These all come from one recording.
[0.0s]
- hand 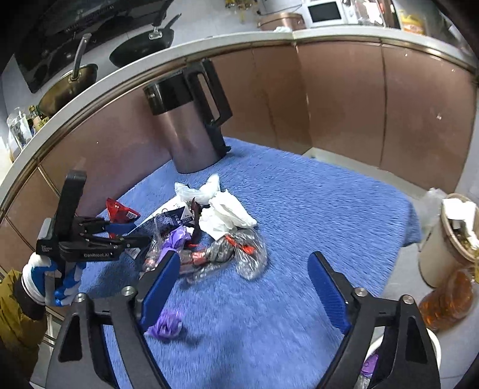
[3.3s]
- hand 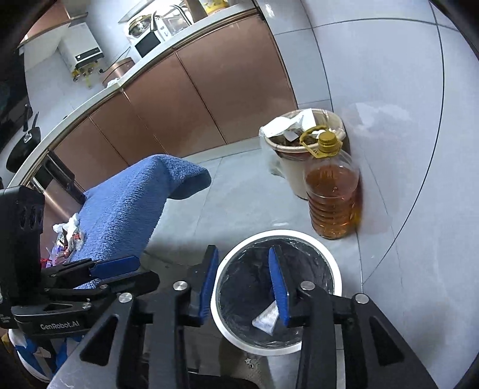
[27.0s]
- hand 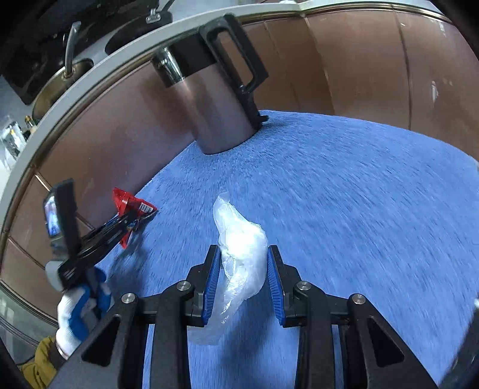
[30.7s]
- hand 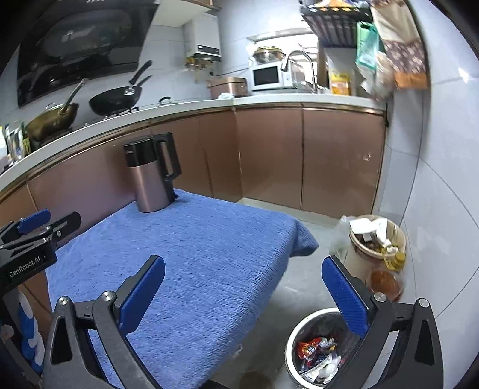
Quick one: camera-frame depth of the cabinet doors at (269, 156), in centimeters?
Approximately 110.2cm
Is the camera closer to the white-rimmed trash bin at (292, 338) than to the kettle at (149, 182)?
Yes
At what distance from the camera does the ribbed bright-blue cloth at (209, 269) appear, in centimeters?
Approximately 33.5cm
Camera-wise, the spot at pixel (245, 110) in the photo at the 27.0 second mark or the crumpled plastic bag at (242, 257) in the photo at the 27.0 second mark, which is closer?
The crumpled plastic bag at (242, 257) in the photo at the 27.0 second mark
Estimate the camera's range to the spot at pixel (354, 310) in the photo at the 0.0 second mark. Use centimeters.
Approximately 6.0cm
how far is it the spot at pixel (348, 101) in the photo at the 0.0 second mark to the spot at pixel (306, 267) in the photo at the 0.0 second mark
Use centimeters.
Approximately 85.4cm
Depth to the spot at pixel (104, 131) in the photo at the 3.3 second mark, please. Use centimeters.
Approximately 72.8cm
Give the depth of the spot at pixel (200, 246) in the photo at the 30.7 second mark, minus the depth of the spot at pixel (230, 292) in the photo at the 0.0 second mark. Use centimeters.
20.4cm
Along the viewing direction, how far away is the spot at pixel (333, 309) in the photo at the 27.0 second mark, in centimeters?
Approximately 6.4cm
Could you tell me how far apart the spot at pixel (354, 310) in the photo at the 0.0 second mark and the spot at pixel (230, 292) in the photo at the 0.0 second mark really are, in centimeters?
Approximately 15.8cm
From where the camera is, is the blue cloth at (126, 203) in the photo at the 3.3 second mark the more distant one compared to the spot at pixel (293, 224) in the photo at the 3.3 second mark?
No
